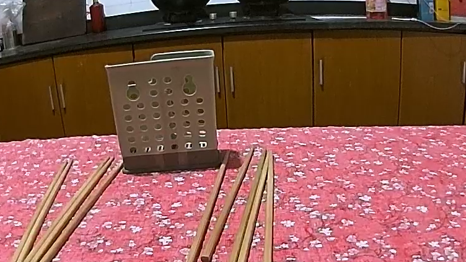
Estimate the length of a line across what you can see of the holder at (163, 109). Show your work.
Real size ≈ 12.7 cm
Edge pixels: (114, 116), (215, 108)
Size in pixels = √((215 − 114)² + (116 − 108)²) = 101 px
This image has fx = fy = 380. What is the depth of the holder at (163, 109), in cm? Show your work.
Distance from the camera = focal length × real size ÷ size in pixels = 380 × 12.7 ÷ 101 = 47.8 cm
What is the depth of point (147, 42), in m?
1.493
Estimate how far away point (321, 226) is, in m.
0.345
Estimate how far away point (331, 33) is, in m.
1.511
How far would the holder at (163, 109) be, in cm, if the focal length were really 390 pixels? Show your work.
Distance from the camera = focal length × real size ÷ size in pixels = 390 × 12.7 ÷ 101 = 49.0 cm
